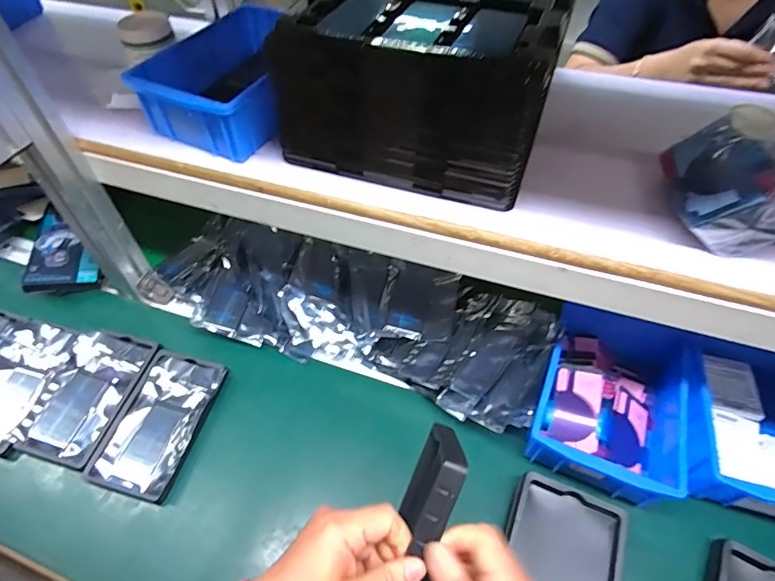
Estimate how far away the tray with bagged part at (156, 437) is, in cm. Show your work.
Opposite edges: (190, 357), (121, 493)
Real size ≈ 17.3 cm
Size in the image = √((190 - 121)² + (493 - 357)²) = 153 px
Focal length ≈ 460 px
Depth = focal length × real size / size in the image = 460 × 17.3 / 153 = 52.0 cm
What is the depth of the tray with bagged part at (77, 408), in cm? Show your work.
Opposite edges: (123, 335), (44, 459)
Real size ≈ 17.5 cm
Size in the image = √((123 - 44)² + (459 - 335)²) = 147 px
Depth = focal length × real size / size in the image = 460 × 17.5 / 147 = 54.8 cm
